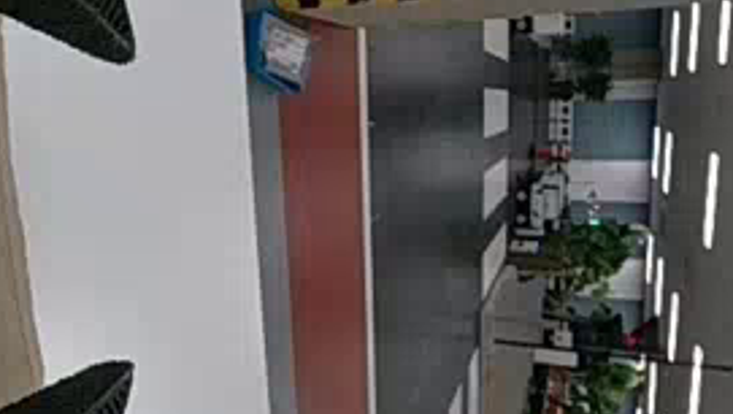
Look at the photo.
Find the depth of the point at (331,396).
284.1 centimetres

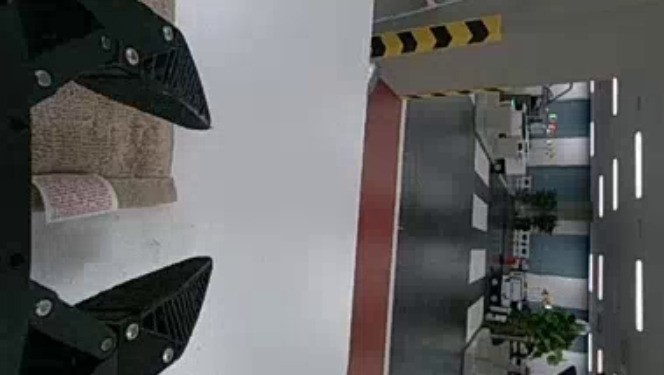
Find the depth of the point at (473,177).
617.9 centimetres

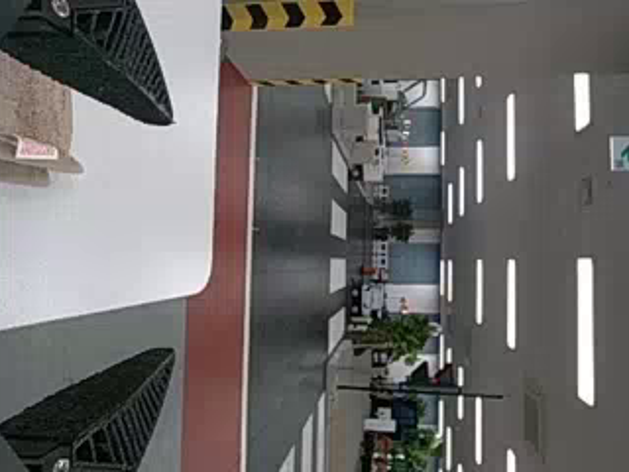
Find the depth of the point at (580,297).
361.5 centimetres

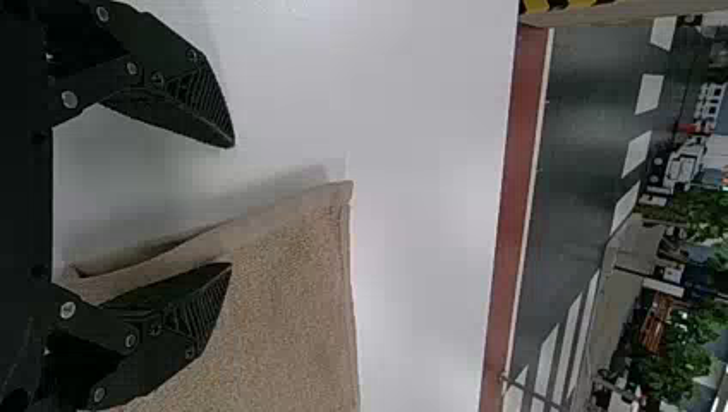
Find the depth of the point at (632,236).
690.4 centimetres

